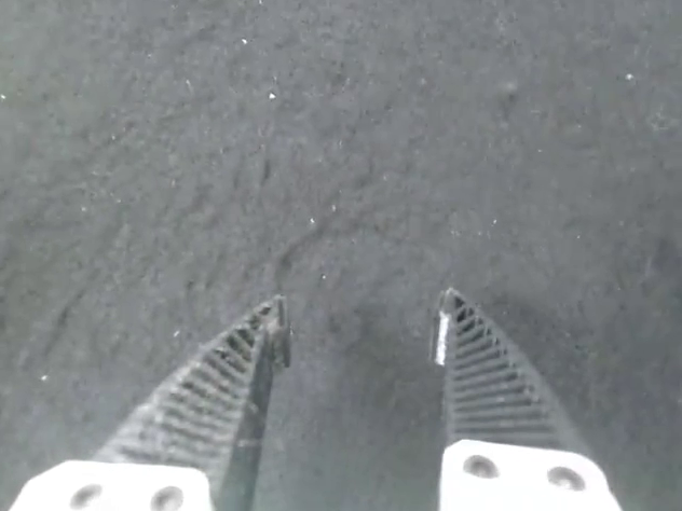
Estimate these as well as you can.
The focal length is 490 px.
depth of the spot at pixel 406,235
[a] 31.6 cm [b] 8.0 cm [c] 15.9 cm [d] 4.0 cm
[c]
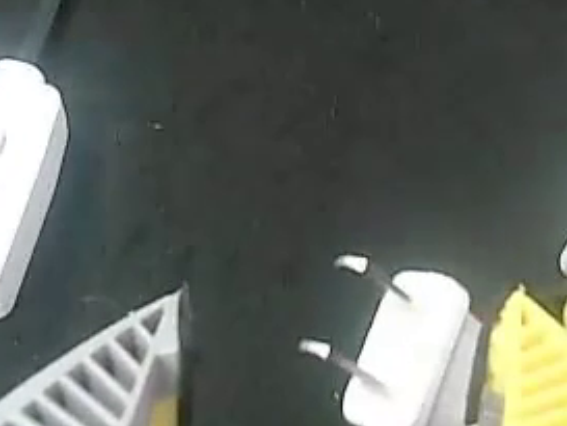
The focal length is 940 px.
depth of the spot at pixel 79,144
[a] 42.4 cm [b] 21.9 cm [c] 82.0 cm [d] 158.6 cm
[b]
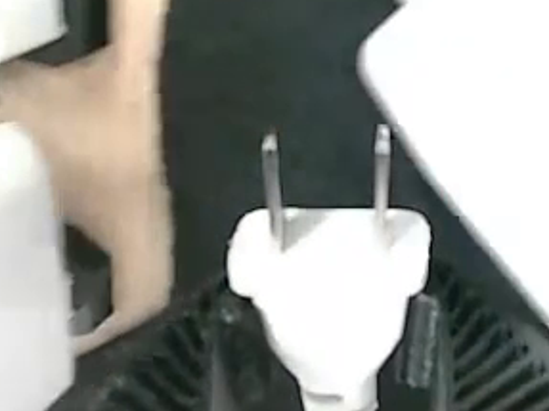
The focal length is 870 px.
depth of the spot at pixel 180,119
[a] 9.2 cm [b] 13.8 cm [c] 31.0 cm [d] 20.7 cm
[b]
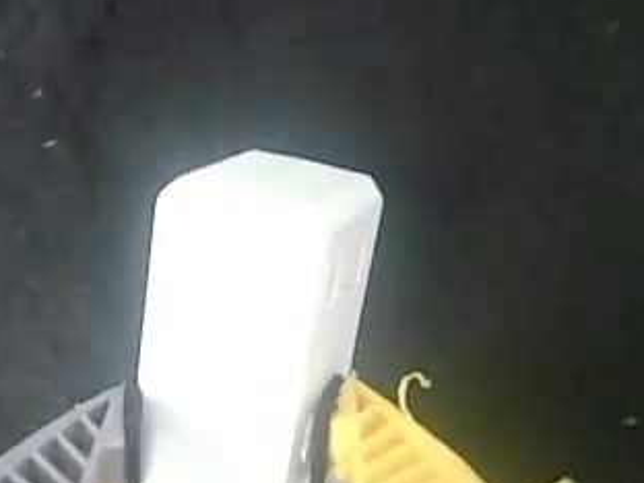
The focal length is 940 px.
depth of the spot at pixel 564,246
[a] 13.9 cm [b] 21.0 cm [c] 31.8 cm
[a]
